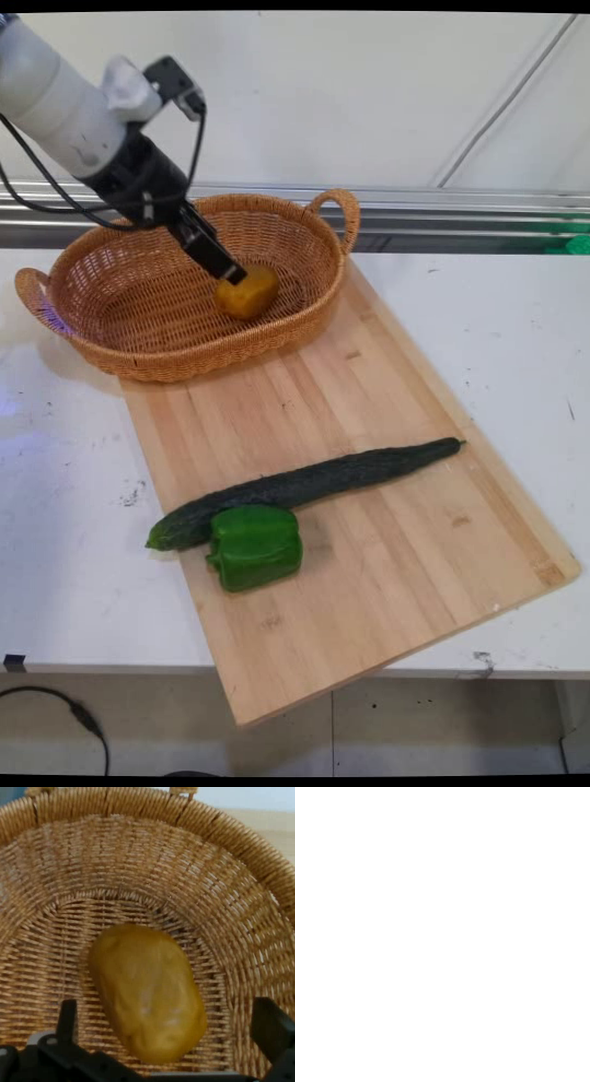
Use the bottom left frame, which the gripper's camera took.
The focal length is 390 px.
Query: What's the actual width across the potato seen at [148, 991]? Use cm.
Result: About 6 centimeters.
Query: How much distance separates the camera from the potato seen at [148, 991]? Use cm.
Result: Somewhere near 23 centimeters.
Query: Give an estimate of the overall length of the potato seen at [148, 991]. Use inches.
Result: Maybe 4 inches.
